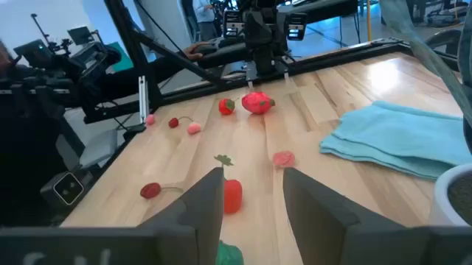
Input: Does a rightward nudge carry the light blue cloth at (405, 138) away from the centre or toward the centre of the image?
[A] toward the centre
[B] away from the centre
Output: [B] away from the centre
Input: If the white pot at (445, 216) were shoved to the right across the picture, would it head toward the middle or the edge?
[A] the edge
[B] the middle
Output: [A] the edge
